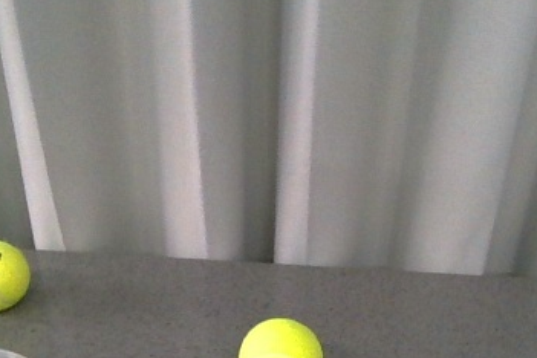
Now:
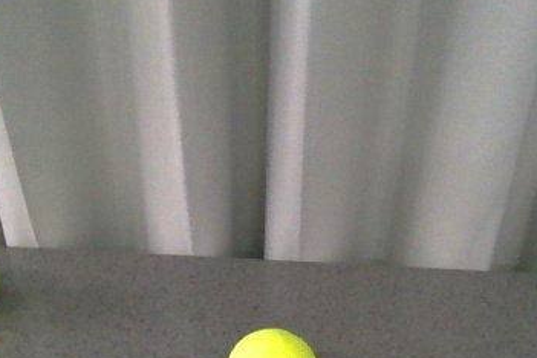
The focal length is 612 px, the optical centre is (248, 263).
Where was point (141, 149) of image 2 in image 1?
[162, 159]
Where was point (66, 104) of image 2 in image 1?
[95, 119]
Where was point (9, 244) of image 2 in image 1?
[39, 247]
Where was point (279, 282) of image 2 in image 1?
[287, 283]
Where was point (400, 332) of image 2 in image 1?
[398, 328]
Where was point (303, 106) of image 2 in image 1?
[310, 121]
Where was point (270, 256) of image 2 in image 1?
[279, 260]
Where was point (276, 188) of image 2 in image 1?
[285, 197]
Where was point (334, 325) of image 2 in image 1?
[338, 320]
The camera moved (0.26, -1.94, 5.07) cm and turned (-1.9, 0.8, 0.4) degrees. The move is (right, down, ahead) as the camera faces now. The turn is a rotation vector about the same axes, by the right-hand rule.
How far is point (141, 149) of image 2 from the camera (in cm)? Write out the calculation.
Match in image 1: (162, 159)
Lens distortion: small
Corrected for the turn = (162, 159) rotated by (1.9, -0.8, -0.4) degrees = (152, 138)
Shift in x = 152 - 141 = 11 px
Pixels from centre = 152 - 248 = -96 px
Depth = (focal length · move right - pixels from centre · move ahead) / shift = (612 · 0.26 - (-96) · 5.07) / 11 = (159.12 - (-486.72)) / 11 = 645.84 / 11 = 58.7 cm
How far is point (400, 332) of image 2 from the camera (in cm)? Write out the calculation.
Match in image 1: (398, 328)
Lens distortion: small
Corrected for the turn = (398, 328) rotated by (1.9, -0.8, -0.4) degrees = (389, 306)
Shift in y = 306 - 332 = -26 px
Pixels from centre = 306 - 263 = 43 px
Depth = (focal length · move down - pixels from centre · move ahead) / shift = (612 · (-1.94) - 43 · 5.07) / (-26) = (-1187.28 - 218.01) / (-26) = -1405.29 / (-26) = 54.0 cm
